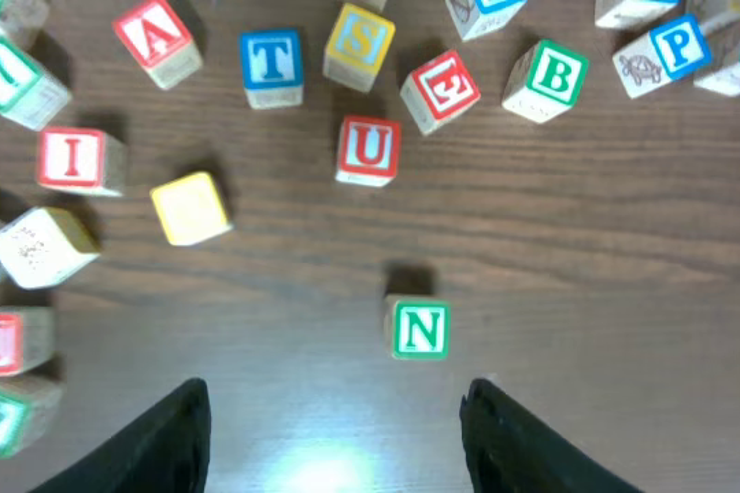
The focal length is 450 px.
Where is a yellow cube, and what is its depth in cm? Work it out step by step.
Position in the image: (191, 211)
Edges: (180, 180), (202, 240)
Size in pixels = sqrt((202 - 180)^2 + (240 - 180)^2) = 64 px
Physical size: about 3.3 cm
Depth = focal length * physical size / size in pixels = 450 * 3.3 / 64 = 23.2 cm
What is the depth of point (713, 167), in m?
0.282
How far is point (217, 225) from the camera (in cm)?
22.7
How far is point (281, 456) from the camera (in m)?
0.259
